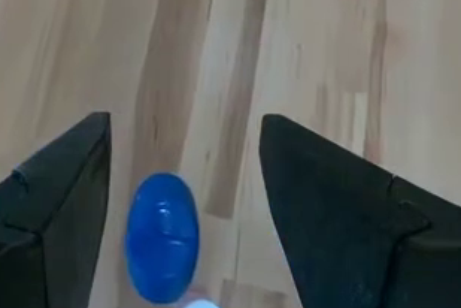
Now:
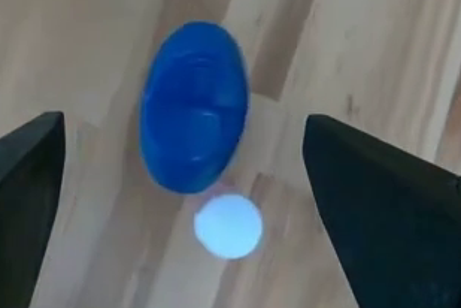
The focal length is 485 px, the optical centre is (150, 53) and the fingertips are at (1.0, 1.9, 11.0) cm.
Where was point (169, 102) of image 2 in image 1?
[144, 237]
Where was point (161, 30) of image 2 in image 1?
[134, 177]
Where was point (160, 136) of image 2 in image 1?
[141, 262]
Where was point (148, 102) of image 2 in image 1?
[130, 239]
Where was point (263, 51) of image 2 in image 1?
[214, 181]
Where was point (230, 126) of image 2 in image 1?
[189, 250]
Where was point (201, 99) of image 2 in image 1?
[166, 234]
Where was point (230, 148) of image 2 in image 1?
[192, 266]
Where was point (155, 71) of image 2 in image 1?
[133, 213]
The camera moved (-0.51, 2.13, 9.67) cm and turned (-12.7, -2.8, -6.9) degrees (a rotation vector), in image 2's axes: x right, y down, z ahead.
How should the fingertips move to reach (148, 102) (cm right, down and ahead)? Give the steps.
Same point in image 1: (130, 239)
Lens distortion: small
With the camera's turn undone = (130, 239) rotated by (12.7, 2.8, 6.9) degrees = (140, 122)
Disparity in y = 122 - 102 = 20 px
Pixels from centre = 122 - 53 = 69 px
Depth = (focal length * move down - pixels from centre * move ahead) / disparity = (485 * 2.13 - 69 * 9.67) / 20 = (1033.05 - 667.23) / 20 = 365.82 / 20 = 18.3 cm
Right of the camera = (x - centre x) * depth / focal length = (148 - 150) * 18.3 / 485 = -0.1 cm
Down from the camera = (y - centre y) * depth / focal length = (102 - 53) * 18.3 / 485 = 1.8 cm
From the fingertips = (right, down, depth) - fingertips = (-0.1, 1.8, 18.3) - (1.0, 1.9, 11.0) = (-1.1, -0.1, 7.3) cm
Is that point where the fingertips would close? no
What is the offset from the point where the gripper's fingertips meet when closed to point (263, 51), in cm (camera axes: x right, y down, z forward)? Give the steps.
Same point in image 1: (214, 181)
Lens distortion: small
With the camera's turn undone = (214, 181) rotated by (12.7, 2.8, 6.9) degrees = (227, 79)
Disparity in x = 227 - 263 = -36 px
Pixels from centre = 227 - 150 = 77 px
Depth = (focal length * move right - pixels from centre * move ahead) / disparity = (485 * (-0.51) - 77 * 9.67) / (-36) = (-247.35 - 744.59) / (-36) = -991.94 / (-36) = 27.6 cm
Right of the camera = (x - centre x) * depth / focal length = (263 - 150) * 27.6 / 485 = 6.4 cm
Down from the camera = (y - centre y) * depth / focal length = (51 - 53) * 27.6 / 485 = -0.1 cm
From the fingertips = (right, down, depth) - fingertips = (6.4, -0.1, 27.6) - (1.0, 1.9, 11.0) = (5.4, -2.0, 16.6) cm
Is that point where the fingertips would close? no
